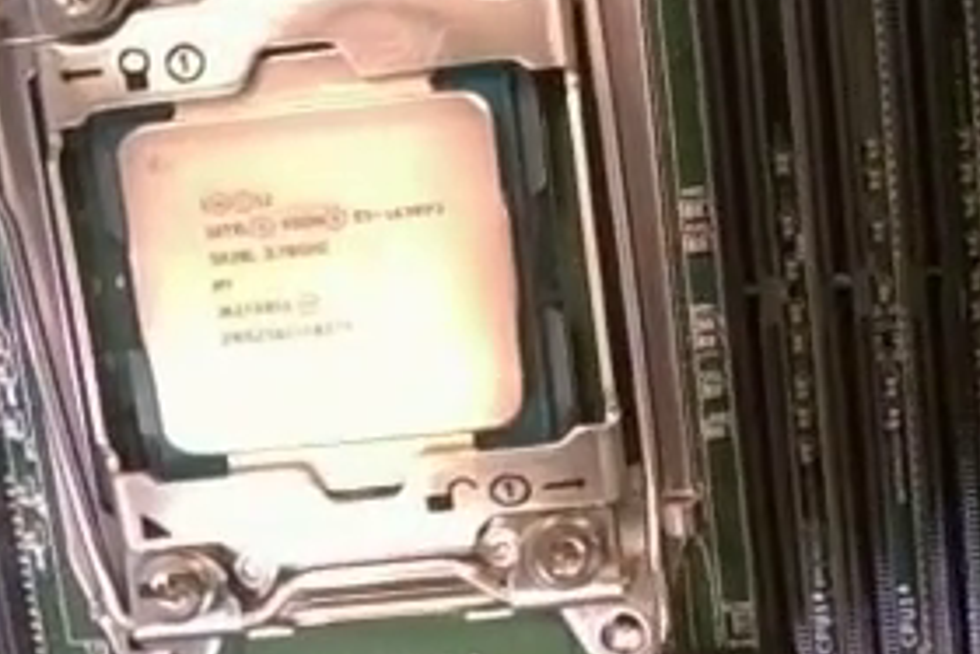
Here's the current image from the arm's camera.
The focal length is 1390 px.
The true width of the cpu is 4 cm.
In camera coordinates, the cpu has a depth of 15 cm.
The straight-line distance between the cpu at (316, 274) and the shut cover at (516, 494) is 3 cm.
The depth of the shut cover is 16 cm.
